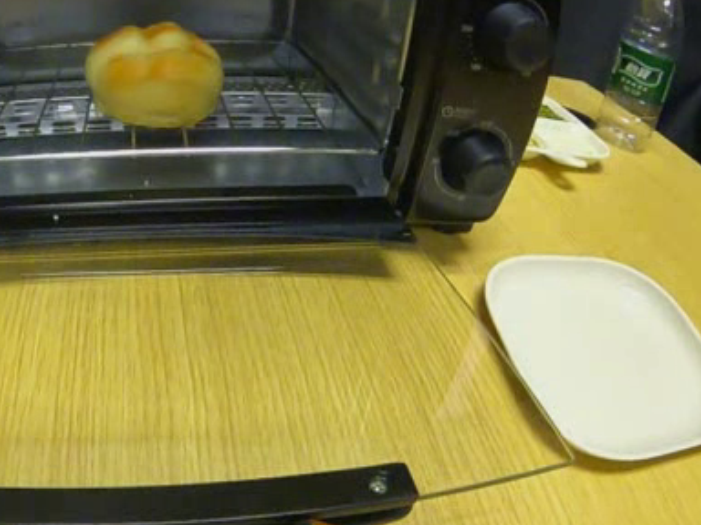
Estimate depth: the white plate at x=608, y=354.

roughly 261 mm

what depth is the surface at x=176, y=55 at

roughly 227 mm

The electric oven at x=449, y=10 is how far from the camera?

roughly 211 mm

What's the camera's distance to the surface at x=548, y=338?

roughly 260 mm

